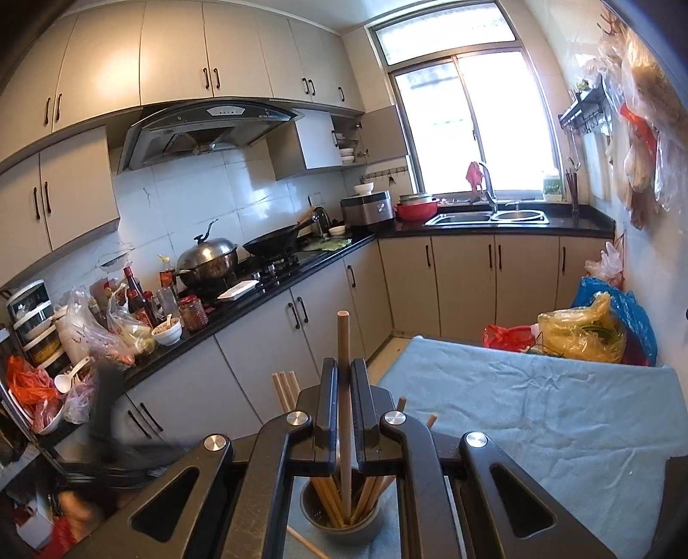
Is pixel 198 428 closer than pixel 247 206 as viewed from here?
Yes

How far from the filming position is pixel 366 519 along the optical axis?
0.188 meters

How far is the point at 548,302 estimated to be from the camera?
3.629 ft

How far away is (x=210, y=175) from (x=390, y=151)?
1.335 meters

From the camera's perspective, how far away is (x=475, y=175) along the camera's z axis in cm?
134.0

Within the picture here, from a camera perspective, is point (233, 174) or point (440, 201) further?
point (440, 201)

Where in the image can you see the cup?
(344,523)

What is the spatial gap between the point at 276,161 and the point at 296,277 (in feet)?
3.104

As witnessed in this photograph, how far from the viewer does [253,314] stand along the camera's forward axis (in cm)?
98.2

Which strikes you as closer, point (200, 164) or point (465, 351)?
point (465, 351)

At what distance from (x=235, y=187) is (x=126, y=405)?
1312 mm

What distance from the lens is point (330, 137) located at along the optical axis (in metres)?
1.582

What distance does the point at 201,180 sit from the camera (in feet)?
4.043

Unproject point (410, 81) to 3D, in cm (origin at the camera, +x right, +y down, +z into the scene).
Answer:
(57.2, -172.8, 153.1)

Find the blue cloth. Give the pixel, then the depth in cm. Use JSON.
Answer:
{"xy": [538, 409], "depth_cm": 31.9}

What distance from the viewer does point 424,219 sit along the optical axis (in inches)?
64.30

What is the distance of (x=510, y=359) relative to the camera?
0.445 meters

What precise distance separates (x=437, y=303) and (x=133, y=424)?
1.675m

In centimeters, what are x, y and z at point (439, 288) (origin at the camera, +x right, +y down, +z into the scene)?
(60.9, -5.4, 152.0)
